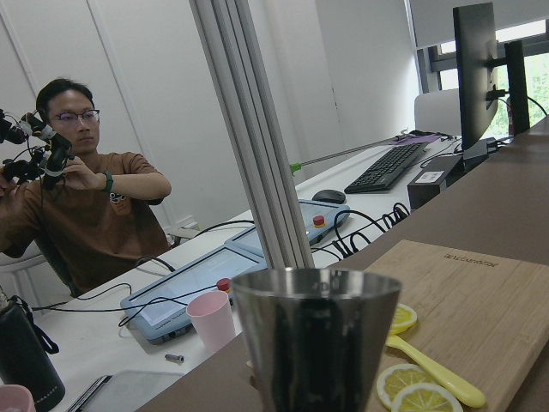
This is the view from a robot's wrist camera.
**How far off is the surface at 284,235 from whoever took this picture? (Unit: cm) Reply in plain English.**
Relative to the camera, the surface at 284,235 sits at a depth of 53.6 cm.

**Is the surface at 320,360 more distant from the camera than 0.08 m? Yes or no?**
Yes.

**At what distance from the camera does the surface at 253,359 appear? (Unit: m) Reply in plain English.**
The estimated depth of the surface at 253,359 from the camera is 0.152 m.

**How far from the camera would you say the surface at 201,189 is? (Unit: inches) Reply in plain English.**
The surface at 201,189 lies at roughly 103.9 in from the camera.

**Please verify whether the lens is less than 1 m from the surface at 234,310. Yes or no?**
Yes.

